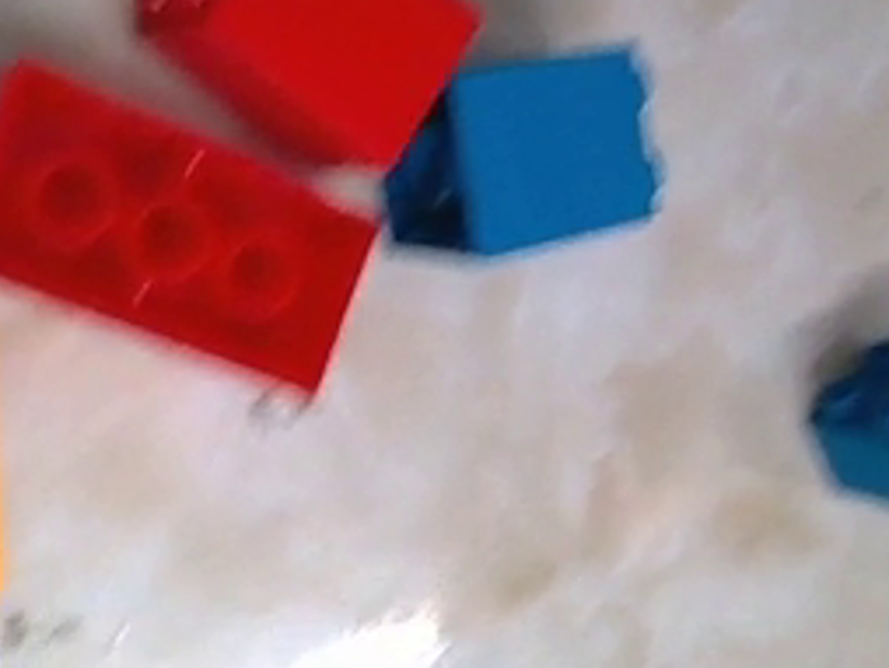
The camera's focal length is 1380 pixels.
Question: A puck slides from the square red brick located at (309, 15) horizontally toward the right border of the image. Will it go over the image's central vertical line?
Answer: Yes

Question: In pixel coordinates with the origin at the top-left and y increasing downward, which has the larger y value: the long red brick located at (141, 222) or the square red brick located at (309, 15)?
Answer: The long red brick

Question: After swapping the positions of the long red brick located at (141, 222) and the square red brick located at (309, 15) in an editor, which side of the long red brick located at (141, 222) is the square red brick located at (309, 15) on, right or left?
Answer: Left

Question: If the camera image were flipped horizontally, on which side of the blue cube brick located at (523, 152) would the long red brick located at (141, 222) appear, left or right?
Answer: Right

